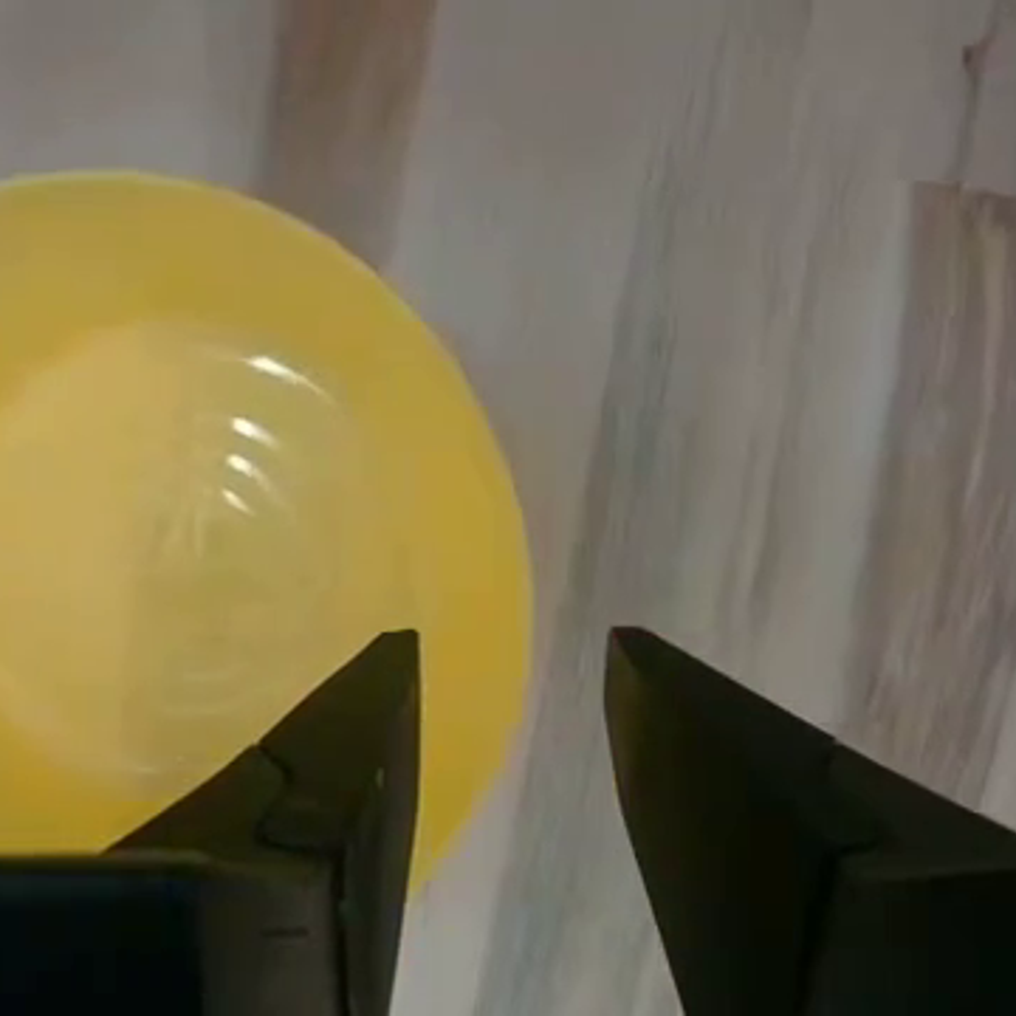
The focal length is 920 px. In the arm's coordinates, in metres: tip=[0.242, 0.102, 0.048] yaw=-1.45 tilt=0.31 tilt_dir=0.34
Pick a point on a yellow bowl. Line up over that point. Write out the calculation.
Yellow bowl: at (103, 469)
Where the gripper would land: (517, 603)
Gap right in the picture ≈ -0.072 m
Gap up in the picture ≈ 0.026 m
Picture right, in the arm's axes = (cos(yaw), sin(yaw)) = (cos(-1.45), sin(-1.45)) = (0.121, -0.993)
Picture up, in the arm's axes = (-sin(yaw), cos(yaw)) = (0.993, 0.121)
Move = gap right * picture right + gap up * picture up = -0.072 * (0.121, -0.993) + 0.026 * (0.993, 0.121) = (0.017, 0.075) m
New position = tip + move = (0.242, 0.102) + (0.017, 0.075) = (0.259, 0.177) m
Distance to move = sqrt(0.017^2 + 0.075^2) = 0.077 m
Lined up to begin with (within 0.02 m)? 0.077 >= 0.02, so no
